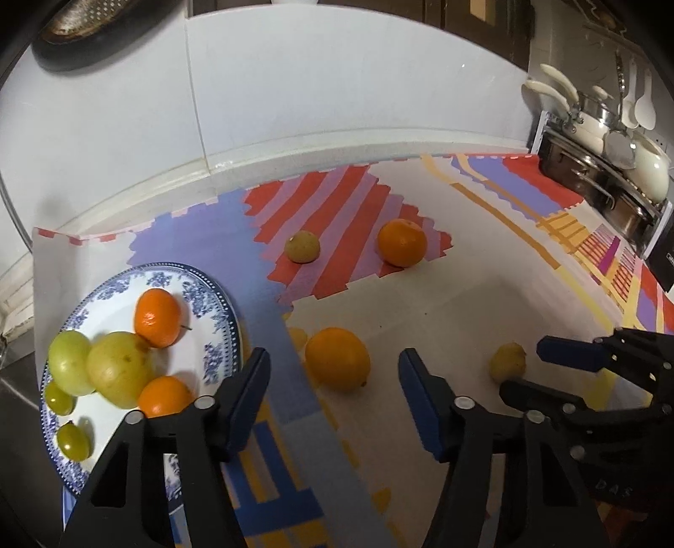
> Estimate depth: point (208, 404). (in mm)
I'd say 71 millimetres.
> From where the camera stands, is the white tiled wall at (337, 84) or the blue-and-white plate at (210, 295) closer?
The blue-and-white plate is closer.
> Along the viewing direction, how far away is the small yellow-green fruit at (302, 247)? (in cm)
20.6 centimetres, roughly.
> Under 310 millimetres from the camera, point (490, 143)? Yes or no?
No
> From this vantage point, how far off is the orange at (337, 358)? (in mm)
Roughly 131 millimetres.
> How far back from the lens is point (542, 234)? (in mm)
265 millimetres or so.
